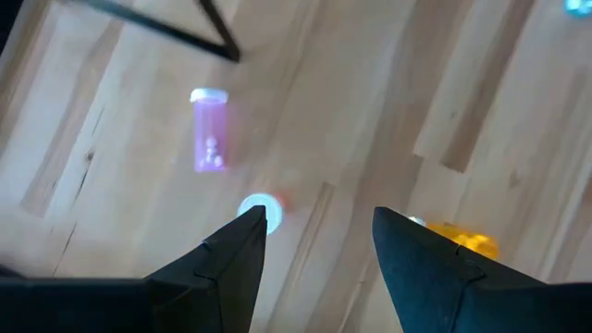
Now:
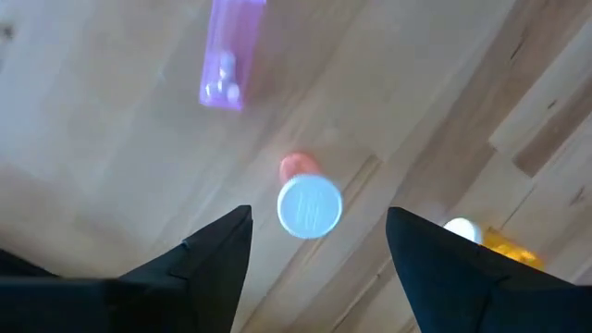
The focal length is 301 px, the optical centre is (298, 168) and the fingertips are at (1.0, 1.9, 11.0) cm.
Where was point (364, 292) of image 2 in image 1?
[355, 299]
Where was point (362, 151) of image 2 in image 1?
[315, 180]
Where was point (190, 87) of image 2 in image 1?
[190, 164]
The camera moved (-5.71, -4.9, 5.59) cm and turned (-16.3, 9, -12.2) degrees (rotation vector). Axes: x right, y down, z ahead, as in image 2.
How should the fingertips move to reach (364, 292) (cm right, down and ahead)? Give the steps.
Same point in image 1: (355, 299)
Lens distortion: small
Corrected for the turn = (355, 299) rotated by (16.3, -9, 12.2) degrees = (287, 209)
Disparity in y = 209 − 292 = -83 px
Pixels from centre = 209 − 168 = 41 px
Depth = (focal length × move down − pixels from centre × move ahead) / disparity = (301 × (-4.9) − 41 × 5.59) / (-83) = (-1474.9 − 229.19) / (-83) = -1704.09 / (-83) = 20.5 cm
Right of the camera = (x − centre x) × depth / focal length = (364 − 298) × 20.5 / 301 = 4.5 cm
Down from the camera = (y − centre y) × depth / focal length = (292 − 168) × 20.5 / 301 = 8.4 cm
Offset = (right, down, depth) − fingertips = (4.5, 8.4, 20.5) − (1.0, 1.9, 11.0) = (3.5, 6.5, 9.5) cm
Is that point where the fingertips would close? no
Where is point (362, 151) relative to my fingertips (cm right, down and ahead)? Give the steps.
Same point in image 1: (315, 180)
Lens distortion: small
Corrected for the turn = (315, 180) rotated by (16.3, -9, 12.2) degrees = (274, 92)
Disparity in x = 274 − 362 = -88 px
Pixels from centre = 274 − 298 = -24 px
Depth = (focal length × move right − pixels from centre × move ahead) / disparity = (301 × (-5.71) − (-24) × 5.59) / (-88) = (-1718.71 − (-134.16)) / (-88) = -1584.55 / (-88) = 18.0 cm
Right of the camera = (x − centre x) × depth / focal length = (362 − 298) × 18.0 / 301 = 3.8 cm
Down from the camera = (y − centre y) × depth / focal length = (151 − 168) × 18.0 / 301 = -1.0 cm
Offset = (right, down, depth) − fingertips = (3.8, -1.0, 18.0) − (1.0, 1.9, 11.0) = (2.8, -2.9, 7.0) cm
Is that point where the fingertips would close? no
